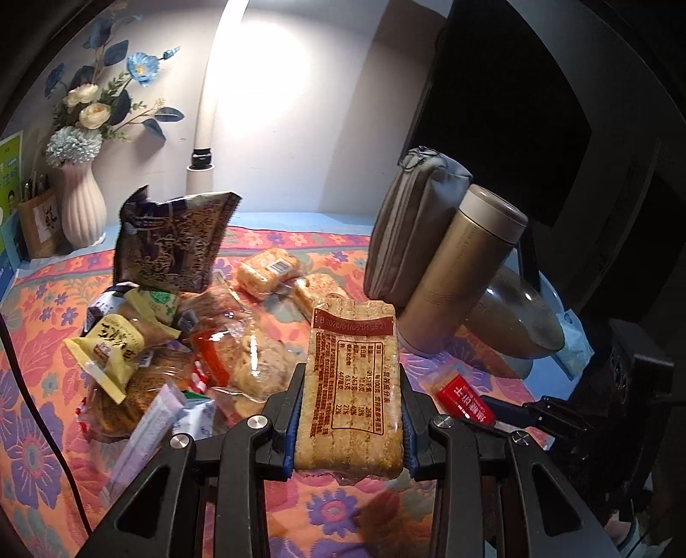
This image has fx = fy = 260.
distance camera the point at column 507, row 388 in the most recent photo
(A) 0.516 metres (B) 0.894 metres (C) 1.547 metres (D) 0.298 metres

D

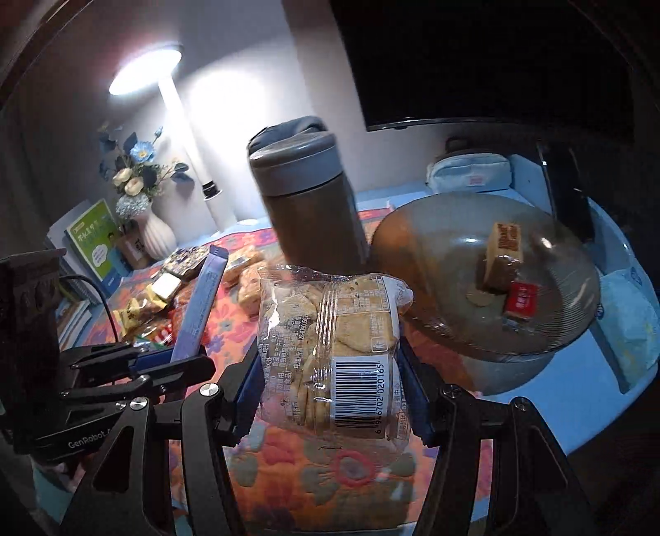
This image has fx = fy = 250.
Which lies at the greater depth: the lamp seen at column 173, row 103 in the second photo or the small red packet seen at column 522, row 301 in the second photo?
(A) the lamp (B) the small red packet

A

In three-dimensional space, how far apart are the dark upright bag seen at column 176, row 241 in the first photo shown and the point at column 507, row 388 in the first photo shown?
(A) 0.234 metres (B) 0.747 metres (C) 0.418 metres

C

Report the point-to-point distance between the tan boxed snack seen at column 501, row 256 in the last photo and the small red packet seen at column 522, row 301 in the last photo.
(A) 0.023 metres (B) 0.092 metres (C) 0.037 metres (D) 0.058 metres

D

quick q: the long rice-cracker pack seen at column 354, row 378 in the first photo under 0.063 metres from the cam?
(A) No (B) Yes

A

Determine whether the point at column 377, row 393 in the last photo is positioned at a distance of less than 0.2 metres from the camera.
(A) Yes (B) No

A

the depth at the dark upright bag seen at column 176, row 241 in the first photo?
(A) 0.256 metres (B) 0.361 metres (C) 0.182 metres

C

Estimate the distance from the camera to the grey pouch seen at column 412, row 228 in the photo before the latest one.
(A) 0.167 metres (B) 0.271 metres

B

